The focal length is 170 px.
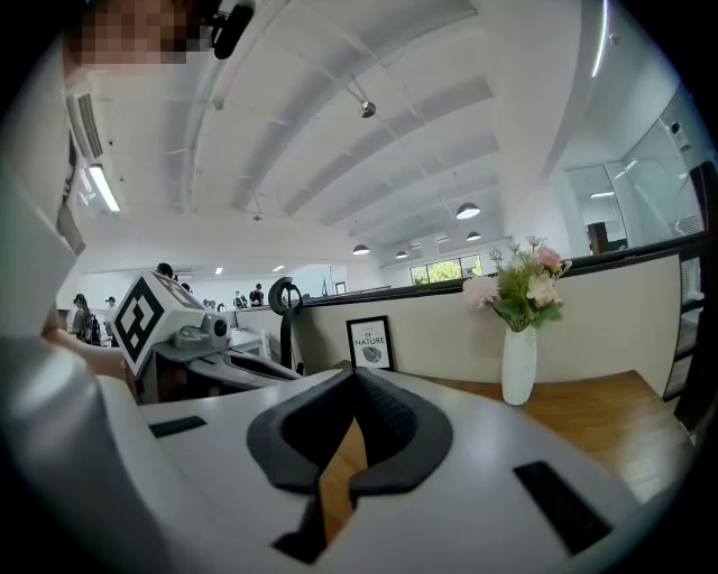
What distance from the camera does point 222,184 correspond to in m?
2.560

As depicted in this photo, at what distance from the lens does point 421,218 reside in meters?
4.990

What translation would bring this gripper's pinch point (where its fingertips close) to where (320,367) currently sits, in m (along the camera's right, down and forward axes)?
(-0.196, 0.393, 0.738)

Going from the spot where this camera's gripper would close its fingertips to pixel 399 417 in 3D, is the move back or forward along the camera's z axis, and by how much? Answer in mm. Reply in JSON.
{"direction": "back", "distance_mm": 43}

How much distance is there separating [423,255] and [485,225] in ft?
7.293

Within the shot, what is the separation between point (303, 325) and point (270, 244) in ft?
13.100

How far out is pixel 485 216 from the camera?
435.8 centimetres

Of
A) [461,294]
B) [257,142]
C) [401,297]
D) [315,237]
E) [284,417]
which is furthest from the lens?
[315,237]

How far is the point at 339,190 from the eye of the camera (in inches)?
148.60

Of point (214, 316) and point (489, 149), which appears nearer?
point (214, 316)

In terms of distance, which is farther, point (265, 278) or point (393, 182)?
point (265, 278)

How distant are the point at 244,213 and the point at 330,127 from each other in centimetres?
291.9

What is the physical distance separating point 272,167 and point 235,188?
1.090m

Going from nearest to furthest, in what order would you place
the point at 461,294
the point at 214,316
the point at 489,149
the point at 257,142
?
the point at 214,316 → the point at 461,294 → the point at 257,142 → the point at 489,149

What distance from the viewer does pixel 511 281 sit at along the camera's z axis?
0.232m

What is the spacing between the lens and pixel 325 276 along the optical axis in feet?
17.081

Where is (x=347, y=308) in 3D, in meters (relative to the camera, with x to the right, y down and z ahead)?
(-0.047, 0.106, 0.718)

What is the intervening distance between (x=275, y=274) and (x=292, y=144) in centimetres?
334.5

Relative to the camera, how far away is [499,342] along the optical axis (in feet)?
1.166

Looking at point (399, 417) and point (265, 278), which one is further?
point (265, 278)

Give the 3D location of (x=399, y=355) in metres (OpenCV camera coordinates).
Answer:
(0.145, 0.249, 0.551)

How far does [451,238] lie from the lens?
201.96 inches

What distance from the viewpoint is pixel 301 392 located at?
71 mm

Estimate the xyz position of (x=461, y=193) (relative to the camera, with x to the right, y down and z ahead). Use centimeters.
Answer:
(277.7, -244.2, 381.3)

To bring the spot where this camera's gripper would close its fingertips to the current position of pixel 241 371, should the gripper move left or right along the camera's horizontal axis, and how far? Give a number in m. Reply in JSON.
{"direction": "left", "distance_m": 0.086}

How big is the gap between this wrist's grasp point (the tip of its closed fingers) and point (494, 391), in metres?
0.451

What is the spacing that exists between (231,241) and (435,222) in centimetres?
600.9
